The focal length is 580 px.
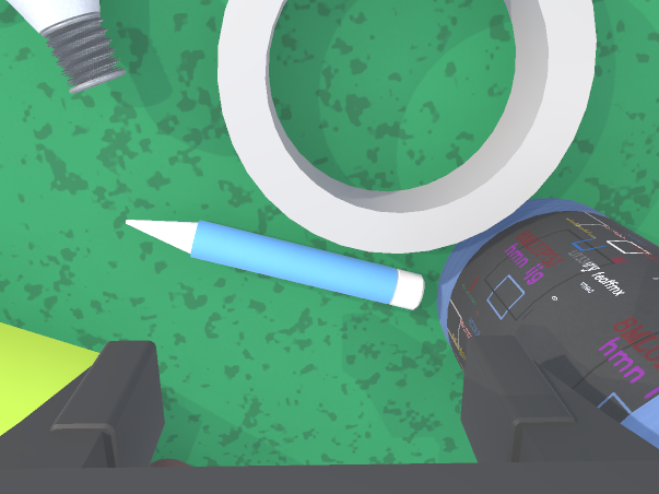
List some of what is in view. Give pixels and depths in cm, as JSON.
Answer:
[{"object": "bulb", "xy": [66, 25], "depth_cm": 14.6}, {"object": "bottle", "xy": [621, 329], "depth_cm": 12.1}, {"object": "marker", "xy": [289, 261], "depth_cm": 18.5}]

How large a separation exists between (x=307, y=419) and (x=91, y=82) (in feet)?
0.462

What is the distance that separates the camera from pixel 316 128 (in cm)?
18.2

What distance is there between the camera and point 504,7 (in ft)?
0.569

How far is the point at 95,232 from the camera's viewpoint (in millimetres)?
190

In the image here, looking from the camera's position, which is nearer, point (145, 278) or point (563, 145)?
point (563, 145)

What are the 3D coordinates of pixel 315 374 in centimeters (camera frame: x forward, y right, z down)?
(21.4, -0.5, 4.7)

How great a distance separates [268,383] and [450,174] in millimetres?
100

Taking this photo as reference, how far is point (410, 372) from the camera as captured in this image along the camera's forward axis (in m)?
0.216

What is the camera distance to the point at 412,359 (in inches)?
8.43

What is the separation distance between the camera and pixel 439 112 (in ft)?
0.600

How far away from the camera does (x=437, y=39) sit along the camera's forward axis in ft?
0.575

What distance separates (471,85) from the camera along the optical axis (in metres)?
0.181

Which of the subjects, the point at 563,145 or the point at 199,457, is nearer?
the point at 563,145

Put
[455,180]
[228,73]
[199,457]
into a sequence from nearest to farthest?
[228,73]
[455,180]
[199,457]

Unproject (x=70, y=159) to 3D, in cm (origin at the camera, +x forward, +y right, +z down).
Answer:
(18.1, -8.2, -2.8)

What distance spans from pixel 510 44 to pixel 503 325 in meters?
0.086

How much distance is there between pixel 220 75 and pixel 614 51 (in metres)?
0.121
